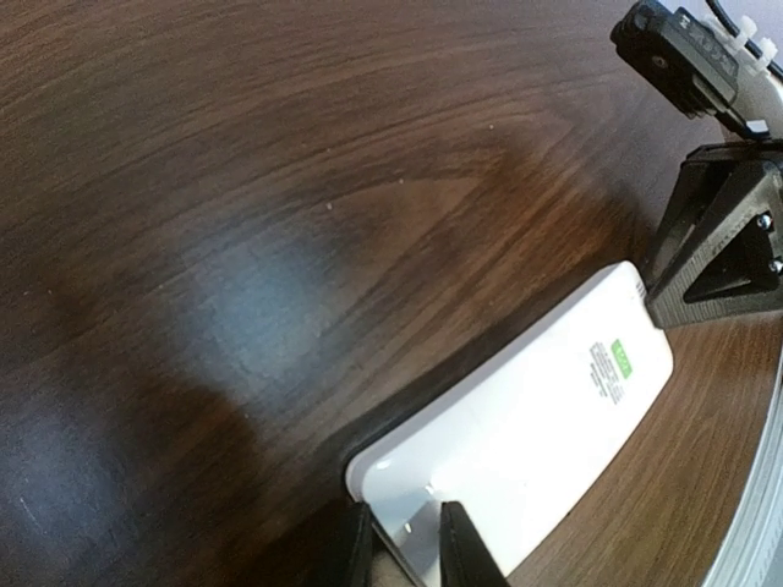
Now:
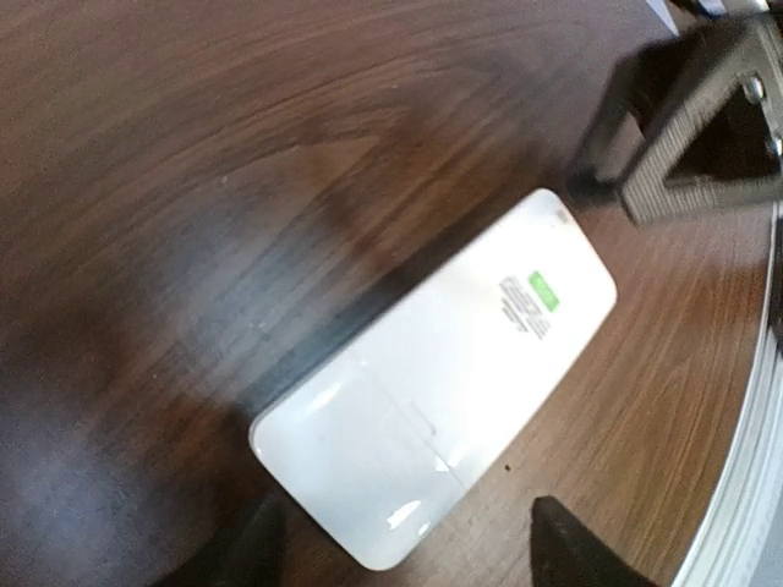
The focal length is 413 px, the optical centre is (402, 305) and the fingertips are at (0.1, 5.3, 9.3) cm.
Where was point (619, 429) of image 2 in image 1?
[657, 478]
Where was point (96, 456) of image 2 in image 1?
[171, 499]
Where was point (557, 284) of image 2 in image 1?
[632, 353]
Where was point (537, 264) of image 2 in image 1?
[619, 333]
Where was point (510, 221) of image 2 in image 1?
[600, 289]
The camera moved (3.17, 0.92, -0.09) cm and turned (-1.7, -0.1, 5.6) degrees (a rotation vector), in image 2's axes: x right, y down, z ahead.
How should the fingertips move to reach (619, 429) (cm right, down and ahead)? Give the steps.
In image 1: (657, 478)
Lens distortion: too large to triangulate
Depth by eye ≈ 16.0 cm
Right of the camera ≈ 9.6 cm
Down from the camera ≈ 5.5 cm
Offset = (right, down, depth) − fingertips = (9.6, 5.5, 16.0) − (0.1, 5.3, 9.3) = (9.5, 0.2, 6.7) cm
Would the fingertips close on that exact spot? no
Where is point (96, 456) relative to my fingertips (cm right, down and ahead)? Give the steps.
In image 1: (171, 499)
Lens distortion: too large to triangulate
Depth by eye ≈ 8.7 cm
Right of the camera ≈ -8.4 cm
Down from the camera ≈ 4.1 cm
Offset = (right, down, depth) − fingertips = (-8.4, 4.1, 8.7) − (0.1, 5.3, 9.3) = (-8.5, -1.2, -0.6) cm
Would the fingertips close on that exact spot? no
